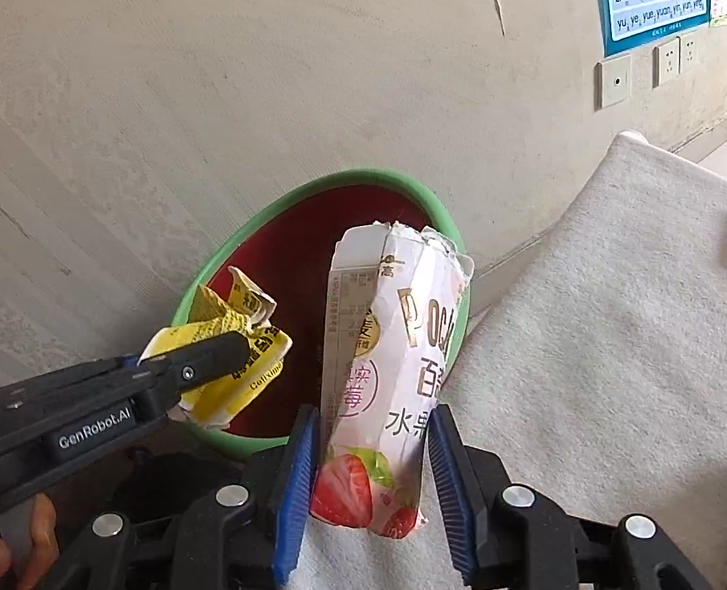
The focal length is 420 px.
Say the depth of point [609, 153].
approx. 30.7 cm
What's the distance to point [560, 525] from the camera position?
approx. 6.1 cm
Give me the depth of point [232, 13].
approx. 31.0 cm
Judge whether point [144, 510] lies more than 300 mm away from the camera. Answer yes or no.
no
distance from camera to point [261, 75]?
approx. 36.6 cm
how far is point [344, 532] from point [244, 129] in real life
approx. 38.0 cm
